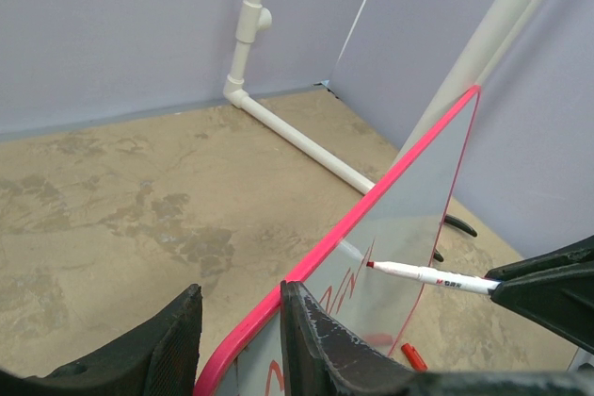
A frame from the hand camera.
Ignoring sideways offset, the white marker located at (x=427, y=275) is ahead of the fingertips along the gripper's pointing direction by 7 cm.
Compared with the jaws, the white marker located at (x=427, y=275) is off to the right.
